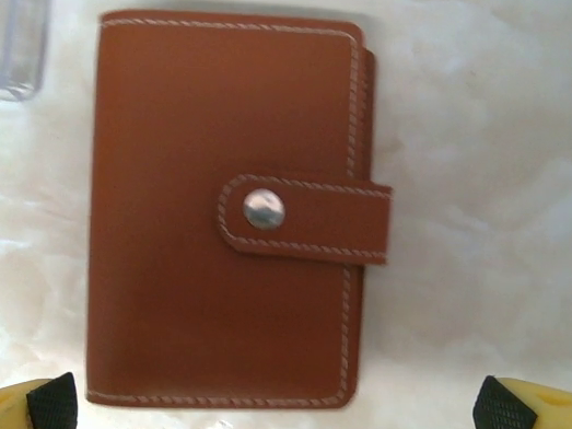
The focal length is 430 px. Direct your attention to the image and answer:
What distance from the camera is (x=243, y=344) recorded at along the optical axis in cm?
11.2

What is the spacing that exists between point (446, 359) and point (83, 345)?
0.362ft

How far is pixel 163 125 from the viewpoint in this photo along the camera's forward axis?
4.46 inches

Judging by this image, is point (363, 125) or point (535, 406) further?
point (363, 125)

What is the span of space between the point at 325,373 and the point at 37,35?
0.425ft

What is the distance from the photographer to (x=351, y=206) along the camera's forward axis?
0.367 ft

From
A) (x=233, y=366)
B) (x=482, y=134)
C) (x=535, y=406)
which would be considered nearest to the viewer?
(x=535, y=406)

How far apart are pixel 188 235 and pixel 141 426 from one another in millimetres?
63

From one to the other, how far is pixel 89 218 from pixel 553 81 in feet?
0.46

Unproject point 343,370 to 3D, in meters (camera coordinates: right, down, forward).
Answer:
(0.015, 0.042, 0.113)

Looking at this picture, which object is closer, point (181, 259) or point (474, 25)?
point (181, 259)

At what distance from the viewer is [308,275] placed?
0.11 metres

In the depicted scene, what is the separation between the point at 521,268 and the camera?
131mm

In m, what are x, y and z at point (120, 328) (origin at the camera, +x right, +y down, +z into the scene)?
(-0.044, 0.030, 0.112)

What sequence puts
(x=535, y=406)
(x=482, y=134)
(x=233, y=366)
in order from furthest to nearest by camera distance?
(x=482, y=134)
(x=233, y=366)
(x=535, y=406)

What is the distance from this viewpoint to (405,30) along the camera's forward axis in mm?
132

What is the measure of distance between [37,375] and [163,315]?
0.05 m

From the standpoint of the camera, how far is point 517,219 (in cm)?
13.1

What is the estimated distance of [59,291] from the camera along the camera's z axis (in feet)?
0.42

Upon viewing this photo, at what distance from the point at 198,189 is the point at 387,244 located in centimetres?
5.2

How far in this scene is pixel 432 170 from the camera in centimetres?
13.1

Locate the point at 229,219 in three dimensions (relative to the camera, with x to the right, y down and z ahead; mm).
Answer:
(-14, 1, 109)
